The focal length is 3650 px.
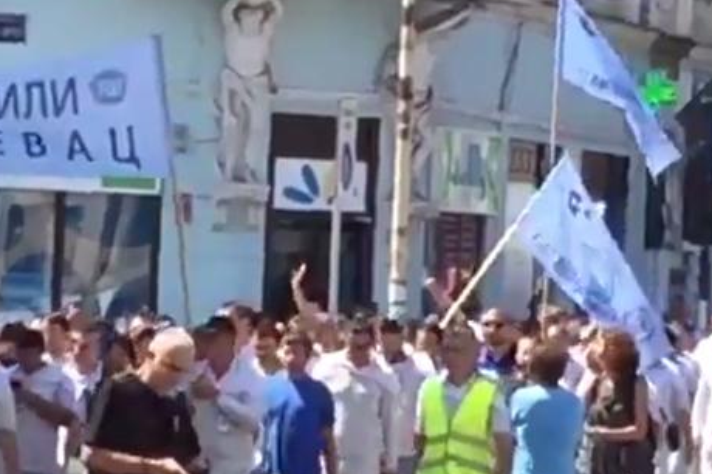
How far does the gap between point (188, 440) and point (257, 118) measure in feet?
65.1

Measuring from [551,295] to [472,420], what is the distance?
20.3 metres

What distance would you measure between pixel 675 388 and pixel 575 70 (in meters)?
2.75

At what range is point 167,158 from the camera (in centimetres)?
2386

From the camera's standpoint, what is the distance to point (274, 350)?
71.3 ft

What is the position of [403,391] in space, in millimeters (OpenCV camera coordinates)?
(291, 949, 22534)

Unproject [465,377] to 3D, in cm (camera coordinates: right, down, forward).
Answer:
(58, 74, 1939)

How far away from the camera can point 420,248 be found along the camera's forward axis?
120ft

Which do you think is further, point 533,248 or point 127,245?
point 127,245

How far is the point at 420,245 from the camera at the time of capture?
120 ft

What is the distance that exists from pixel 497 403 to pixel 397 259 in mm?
13383

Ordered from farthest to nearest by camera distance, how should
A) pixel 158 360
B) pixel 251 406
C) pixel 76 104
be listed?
1. pixel 76 104
2. pixel 251 406
3. pixel 158 360

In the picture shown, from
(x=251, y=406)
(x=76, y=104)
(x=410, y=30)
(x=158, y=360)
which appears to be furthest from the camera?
(x=410, y=30)

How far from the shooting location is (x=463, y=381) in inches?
762

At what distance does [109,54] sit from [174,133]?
954 centimetres

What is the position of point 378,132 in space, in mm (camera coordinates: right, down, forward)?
(218, -1018, 35674)

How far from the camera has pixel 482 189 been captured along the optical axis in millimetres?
37962

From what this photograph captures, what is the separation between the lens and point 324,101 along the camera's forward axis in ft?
116

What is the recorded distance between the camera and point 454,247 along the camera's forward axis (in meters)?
37.9

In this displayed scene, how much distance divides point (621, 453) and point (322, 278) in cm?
1373

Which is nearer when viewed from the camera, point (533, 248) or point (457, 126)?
point (533, 248)

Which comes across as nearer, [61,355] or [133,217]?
[61,355]

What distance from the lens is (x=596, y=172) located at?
4288 centimetres
